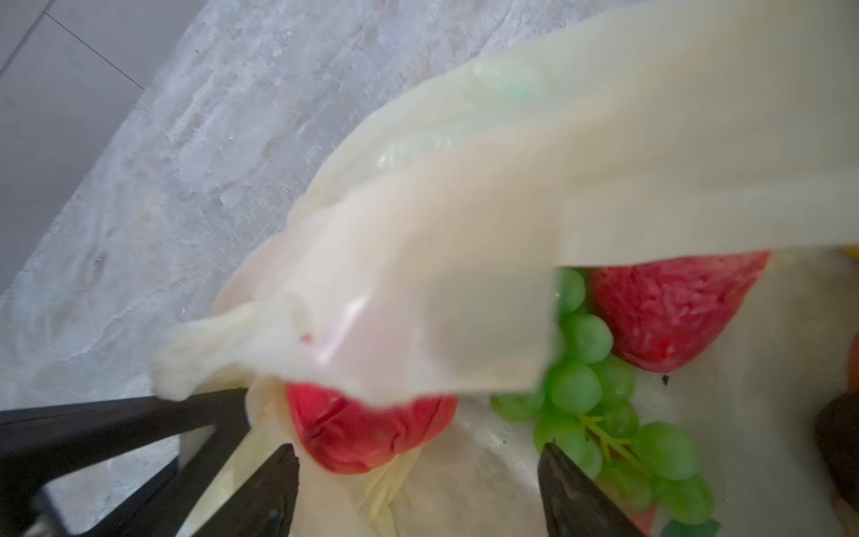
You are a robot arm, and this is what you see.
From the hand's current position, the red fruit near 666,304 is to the right.
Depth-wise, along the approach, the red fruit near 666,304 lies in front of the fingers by 2.9cm.
